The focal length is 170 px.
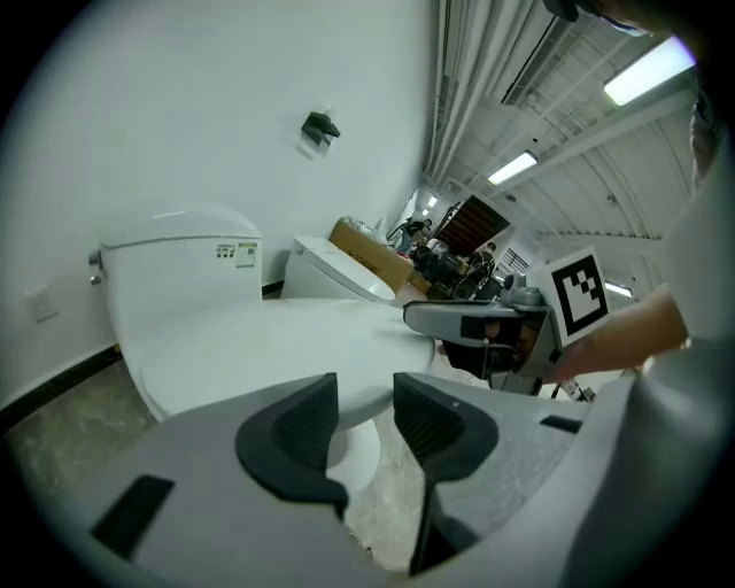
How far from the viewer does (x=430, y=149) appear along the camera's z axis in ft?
9.03

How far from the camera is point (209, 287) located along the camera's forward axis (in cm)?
32.8

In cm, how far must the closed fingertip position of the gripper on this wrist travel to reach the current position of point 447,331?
7.1

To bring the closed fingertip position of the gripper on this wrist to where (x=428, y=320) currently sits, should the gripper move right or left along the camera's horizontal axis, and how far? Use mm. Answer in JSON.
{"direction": "right", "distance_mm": 48}

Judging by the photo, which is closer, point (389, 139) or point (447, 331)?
point (447, 331)

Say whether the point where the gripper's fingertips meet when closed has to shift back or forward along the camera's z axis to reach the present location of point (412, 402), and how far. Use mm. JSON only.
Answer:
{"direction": "back", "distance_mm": 25}

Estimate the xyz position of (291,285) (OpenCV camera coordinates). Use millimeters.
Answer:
(-477, -24, 1026)

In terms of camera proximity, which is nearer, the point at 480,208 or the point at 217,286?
the point at 217,286

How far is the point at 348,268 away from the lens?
1031 millimetres

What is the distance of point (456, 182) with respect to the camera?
343.4cm

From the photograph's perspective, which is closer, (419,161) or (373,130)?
(373,130)

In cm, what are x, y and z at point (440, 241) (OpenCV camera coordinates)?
(210.8, -138.7, 474.4)

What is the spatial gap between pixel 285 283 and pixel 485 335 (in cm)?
110.5

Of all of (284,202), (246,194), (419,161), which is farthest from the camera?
(419,161)

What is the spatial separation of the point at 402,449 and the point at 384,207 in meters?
2.98

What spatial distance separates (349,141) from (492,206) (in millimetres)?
4205

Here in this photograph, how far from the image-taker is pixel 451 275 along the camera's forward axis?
12.912 feet

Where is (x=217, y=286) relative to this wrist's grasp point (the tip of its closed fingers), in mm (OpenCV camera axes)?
(-379, -60, 240)

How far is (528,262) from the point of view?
3.67m

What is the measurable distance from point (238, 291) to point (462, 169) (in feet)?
14.98

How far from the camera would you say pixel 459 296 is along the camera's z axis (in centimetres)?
333.4

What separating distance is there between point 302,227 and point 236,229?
32.87 inches

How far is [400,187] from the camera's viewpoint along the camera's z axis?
284.2 centimetres

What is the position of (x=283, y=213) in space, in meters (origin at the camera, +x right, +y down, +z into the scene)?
(-0.464, -0.418, 0.851)

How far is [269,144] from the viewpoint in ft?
1.68

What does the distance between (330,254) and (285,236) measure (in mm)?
304

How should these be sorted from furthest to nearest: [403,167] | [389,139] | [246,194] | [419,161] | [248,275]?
[419,161]
[403,167]
[389,139]
[246,194]
[248,275]
